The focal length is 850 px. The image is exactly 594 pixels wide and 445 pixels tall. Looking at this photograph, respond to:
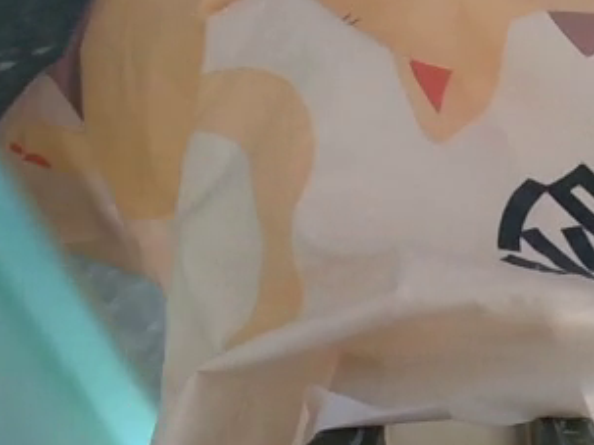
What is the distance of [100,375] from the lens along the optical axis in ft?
0.588

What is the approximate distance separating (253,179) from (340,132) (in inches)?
0.66

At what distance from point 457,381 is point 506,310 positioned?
1.2 centimetres

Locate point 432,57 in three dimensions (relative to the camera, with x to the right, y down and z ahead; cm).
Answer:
(2.5, -3.0, 15.3)

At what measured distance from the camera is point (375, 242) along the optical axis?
129mm

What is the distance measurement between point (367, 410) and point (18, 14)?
0.601ft

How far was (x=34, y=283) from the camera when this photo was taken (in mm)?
170

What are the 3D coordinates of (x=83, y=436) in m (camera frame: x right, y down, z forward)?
(-0.041, 0.043, 0.177)

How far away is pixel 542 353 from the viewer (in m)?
0.111

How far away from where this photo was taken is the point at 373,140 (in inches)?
5.58

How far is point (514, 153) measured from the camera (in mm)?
136

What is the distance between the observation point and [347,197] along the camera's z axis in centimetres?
13.5

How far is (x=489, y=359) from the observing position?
0.372ft

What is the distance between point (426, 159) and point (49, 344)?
0.270 feet

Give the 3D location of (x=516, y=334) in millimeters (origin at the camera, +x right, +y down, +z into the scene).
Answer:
(30, 15, 112)

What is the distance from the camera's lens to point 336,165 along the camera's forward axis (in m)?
0.140

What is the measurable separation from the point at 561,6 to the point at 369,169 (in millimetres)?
56
